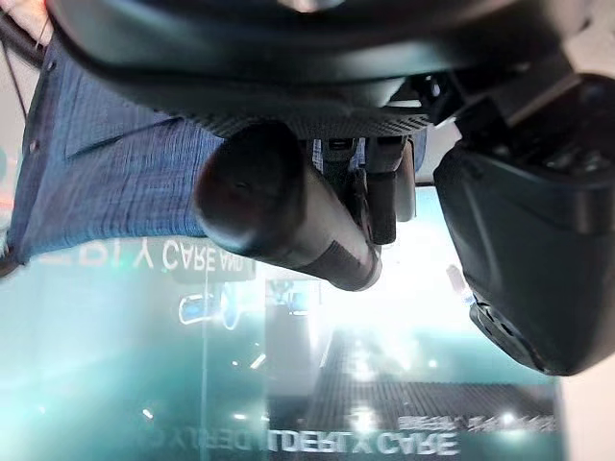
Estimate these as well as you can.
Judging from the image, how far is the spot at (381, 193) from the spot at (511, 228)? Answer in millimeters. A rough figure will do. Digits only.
67
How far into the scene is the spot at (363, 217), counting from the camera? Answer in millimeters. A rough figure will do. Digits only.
129
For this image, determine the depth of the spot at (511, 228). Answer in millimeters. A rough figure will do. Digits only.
62
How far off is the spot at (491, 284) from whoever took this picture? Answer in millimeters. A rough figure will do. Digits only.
73
